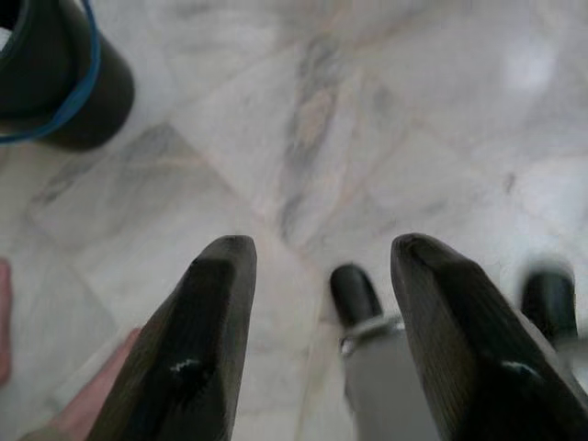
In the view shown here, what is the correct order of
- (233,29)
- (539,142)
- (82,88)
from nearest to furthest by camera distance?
(82,88) < (539,142) < (233,29)

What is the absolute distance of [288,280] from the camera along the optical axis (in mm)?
649

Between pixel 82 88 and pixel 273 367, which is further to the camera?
pixel 273 367

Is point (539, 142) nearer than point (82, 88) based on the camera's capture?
No

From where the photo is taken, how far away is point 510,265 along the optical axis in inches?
23.99

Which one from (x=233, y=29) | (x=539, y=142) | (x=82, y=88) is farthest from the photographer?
(x=233, y=29)

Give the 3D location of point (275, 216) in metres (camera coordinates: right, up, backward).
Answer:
(-0.040, 0.009, -0.666)

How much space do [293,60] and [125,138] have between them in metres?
0.363

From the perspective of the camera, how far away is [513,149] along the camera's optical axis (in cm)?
62.9

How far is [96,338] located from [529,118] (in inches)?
34.16

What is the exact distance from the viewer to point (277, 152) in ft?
2.227

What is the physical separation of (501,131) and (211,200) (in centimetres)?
51.8

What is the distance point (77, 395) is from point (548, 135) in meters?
0.911

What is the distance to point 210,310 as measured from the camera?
0.206 feet

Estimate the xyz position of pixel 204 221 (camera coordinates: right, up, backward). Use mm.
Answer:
(-170, 0, -683)

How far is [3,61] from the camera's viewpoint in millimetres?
441

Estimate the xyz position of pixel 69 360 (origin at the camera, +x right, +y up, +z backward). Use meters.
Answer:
(-0.432, -0.263, -0.705)

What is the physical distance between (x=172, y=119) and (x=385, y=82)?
406 mm

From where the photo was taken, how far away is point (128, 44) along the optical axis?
0.779 metres

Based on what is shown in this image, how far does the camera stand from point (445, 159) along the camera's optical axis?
640 mm

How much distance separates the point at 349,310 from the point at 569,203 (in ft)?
1.312

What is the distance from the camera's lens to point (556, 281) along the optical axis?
53.0 cm
